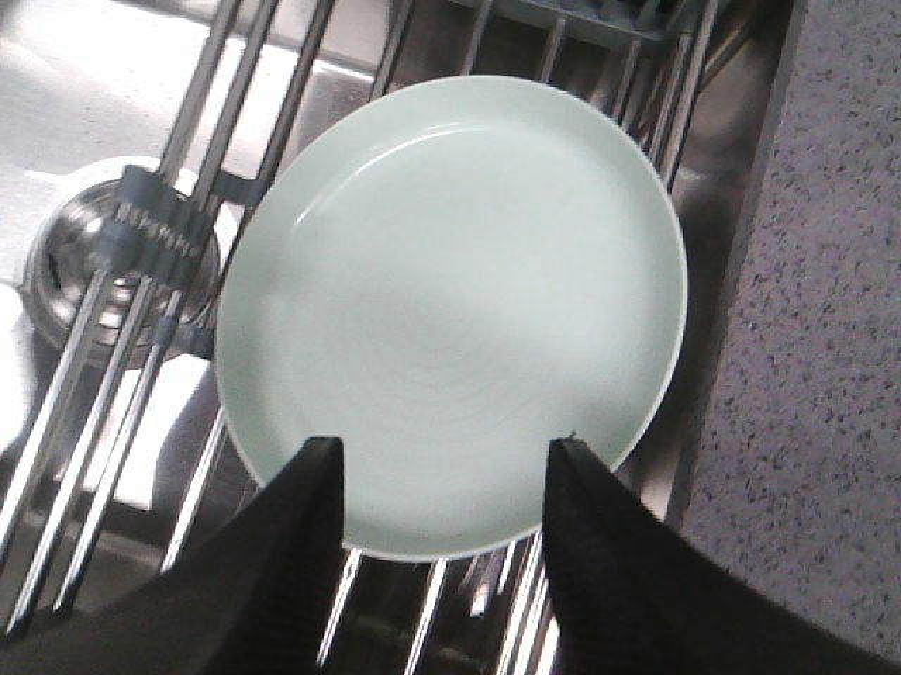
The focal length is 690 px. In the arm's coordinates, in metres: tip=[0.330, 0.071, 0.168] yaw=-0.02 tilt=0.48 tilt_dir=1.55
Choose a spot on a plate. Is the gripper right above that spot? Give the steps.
Plate: at (451, 281)
Going straight down, the gripper lands at: (438, 439)
Error right in the image ≈ 0.004 m
Error up in the image ≈ 0.060 m
Image right, in the arm's axes = (cos(yaw), sin(yaw)) = (cos(-0.02), sin(-0.02)) = (1.000, -0.020)
Image up, in the arm's axes = (-sin(yaw), cos(yaw)) = (0.020, 1.000)
Move = error right × image right + error up × image up = 0.004 × (1.000, -0.020) + 0.060 × (0.020, 1.000) = (0.005, 0.060) m
Target = tip + move = (0.330, 0.071) + (0.005, 0.060) = (0.335, 0.131) m
Distance to move = √(0.005² + 0.060²) = 0.060 m
Lined up (within 0.02 m)? 0.060 ≥ 0.02, so no
